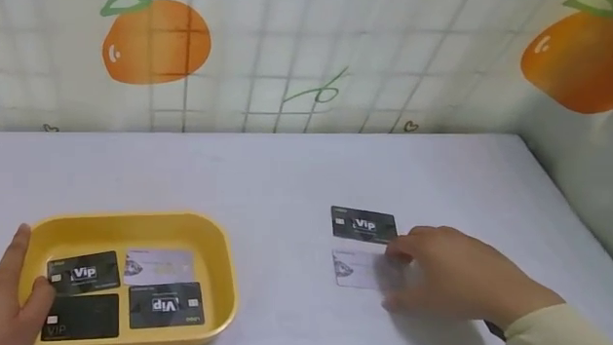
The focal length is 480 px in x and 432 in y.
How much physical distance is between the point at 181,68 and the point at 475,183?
1.529 feet

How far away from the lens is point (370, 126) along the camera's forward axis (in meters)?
0.87

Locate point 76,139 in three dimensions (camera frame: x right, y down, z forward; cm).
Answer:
(-36.6, -5.5, 72.0)

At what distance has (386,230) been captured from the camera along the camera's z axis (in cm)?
70.9

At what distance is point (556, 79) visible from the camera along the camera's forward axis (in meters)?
0.81

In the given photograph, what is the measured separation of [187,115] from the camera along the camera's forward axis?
0.76 m

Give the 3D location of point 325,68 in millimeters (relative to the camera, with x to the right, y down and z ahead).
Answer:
(27, -170, 728)

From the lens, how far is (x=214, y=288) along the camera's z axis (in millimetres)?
584

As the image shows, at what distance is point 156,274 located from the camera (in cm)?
58.2

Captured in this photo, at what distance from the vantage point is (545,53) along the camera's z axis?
2.570 ft

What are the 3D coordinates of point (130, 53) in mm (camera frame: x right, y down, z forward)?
(-238, -181, 621)

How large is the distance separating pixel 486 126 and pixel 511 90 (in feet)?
0.30

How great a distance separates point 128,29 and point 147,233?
0.30m

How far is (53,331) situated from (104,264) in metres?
0.10

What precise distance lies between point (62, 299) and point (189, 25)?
0.41 m

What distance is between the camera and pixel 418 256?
1.938 feet

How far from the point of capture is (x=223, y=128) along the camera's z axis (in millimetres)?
798
